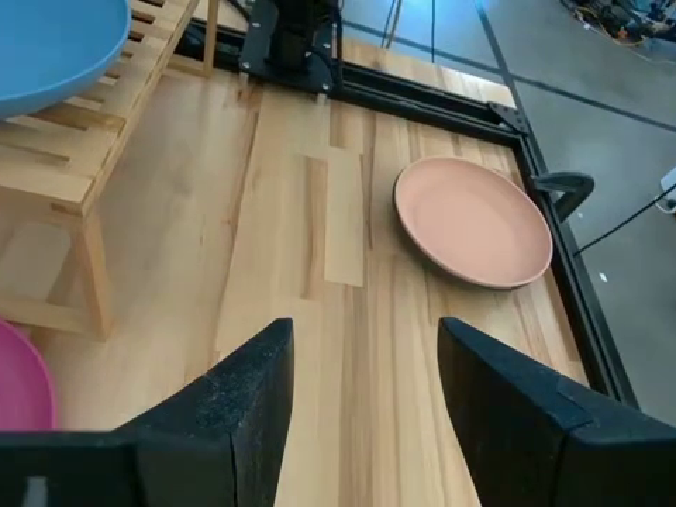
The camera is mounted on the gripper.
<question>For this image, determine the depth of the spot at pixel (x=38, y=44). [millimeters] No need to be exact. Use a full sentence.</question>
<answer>In this image, the depth of the spot at pixel (x=38, y=44) is roughly 270 mm.</answer>
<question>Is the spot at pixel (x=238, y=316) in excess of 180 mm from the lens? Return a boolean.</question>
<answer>true</answer>
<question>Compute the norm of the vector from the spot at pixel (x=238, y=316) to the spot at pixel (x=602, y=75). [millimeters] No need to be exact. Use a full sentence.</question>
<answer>From the spot at pixel (x=238, y=316) to the spot at pixel (x=602, y=75) it is 3716 mm.</answer>
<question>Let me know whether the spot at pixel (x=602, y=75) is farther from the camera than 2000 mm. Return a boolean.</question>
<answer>true</answer>
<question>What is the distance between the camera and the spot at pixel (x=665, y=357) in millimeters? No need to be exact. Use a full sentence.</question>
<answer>Measured from the camera, the spot at pixel (x=665, y=357) is 1802 mm away.</answer>
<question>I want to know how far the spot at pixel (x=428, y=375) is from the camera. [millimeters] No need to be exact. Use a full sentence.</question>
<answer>The distance from the camera to the spot at pixel (x=428, y=375) is 430 mm.</answer>
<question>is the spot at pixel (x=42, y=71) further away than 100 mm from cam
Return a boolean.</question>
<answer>true</answer>
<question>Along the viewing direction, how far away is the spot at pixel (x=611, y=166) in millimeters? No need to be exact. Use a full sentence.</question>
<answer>The camera sees the spot at pixel (x=611, y=166) at a depth of 2542 mm.</answer>
